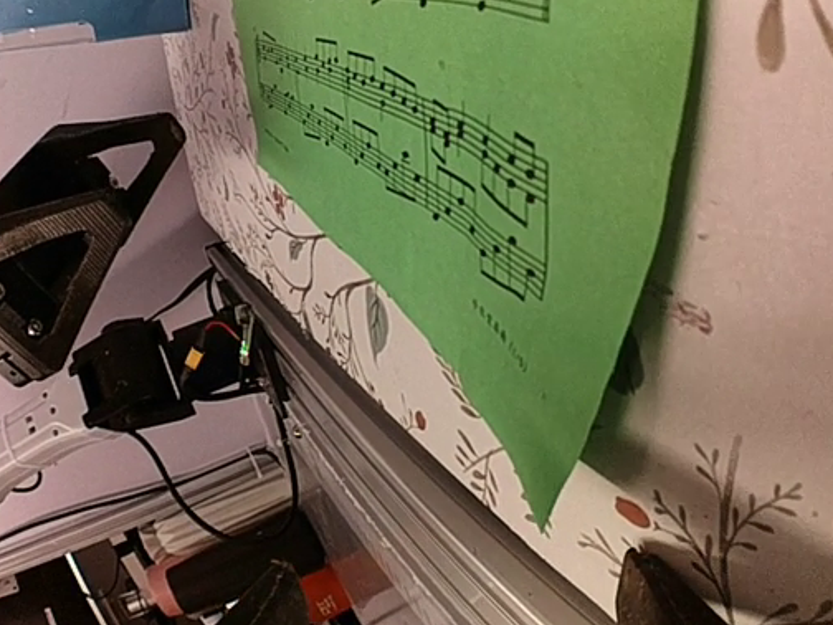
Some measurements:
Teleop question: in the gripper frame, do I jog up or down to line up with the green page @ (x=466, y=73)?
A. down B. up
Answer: B
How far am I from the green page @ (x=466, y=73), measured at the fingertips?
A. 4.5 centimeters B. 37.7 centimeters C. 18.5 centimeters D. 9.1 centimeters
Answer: D
